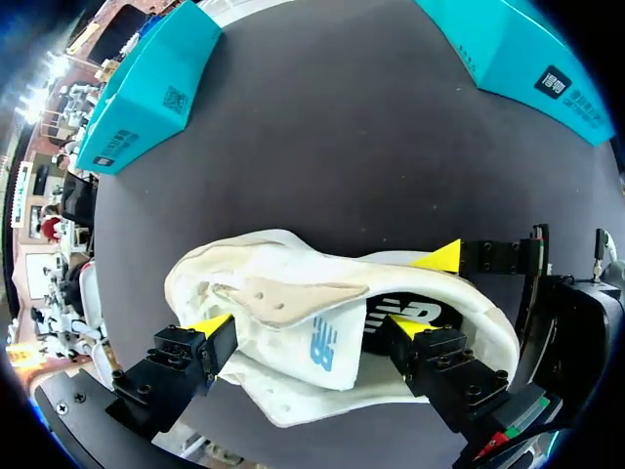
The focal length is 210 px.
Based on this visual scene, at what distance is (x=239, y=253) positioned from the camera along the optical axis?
0.140m

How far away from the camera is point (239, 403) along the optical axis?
8.66 inches

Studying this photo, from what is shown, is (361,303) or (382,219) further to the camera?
(382,219)

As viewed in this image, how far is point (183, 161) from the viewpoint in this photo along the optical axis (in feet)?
0.803

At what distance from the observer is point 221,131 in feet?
0.735

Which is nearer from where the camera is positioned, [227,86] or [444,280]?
[444,280]

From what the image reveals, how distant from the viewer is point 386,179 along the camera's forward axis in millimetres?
169

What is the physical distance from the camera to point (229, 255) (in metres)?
0.140

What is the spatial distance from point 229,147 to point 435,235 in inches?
9.46

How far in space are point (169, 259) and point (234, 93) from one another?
0.256 m

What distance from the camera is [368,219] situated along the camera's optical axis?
0.174m

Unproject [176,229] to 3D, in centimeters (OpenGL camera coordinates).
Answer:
(-18.8, 1.4, -24.5)

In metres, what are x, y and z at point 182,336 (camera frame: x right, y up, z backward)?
(-0.054, -0.041, -0.067)

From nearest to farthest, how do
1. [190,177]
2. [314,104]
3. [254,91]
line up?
[314,104] < [254,91] < [190,177]

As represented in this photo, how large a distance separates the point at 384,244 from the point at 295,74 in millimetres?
224

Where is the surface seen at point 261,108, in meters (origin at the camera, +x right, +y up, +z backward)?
(-0.059, 0.156, -0.207)

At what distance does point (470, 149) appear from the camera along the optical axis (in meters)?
0.143

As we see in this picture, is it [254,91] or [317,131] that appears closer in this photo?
[317,131]

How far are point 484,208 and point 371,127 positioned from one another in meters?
0.134

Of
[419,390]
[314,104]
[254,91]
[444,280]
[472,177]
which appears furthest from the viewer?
[254,91]

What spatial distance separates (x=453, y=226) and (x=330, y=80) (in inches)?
7.88

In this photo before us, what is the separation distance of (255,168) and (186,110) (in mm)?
191

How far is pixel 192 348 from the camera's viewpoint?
0.062 metres
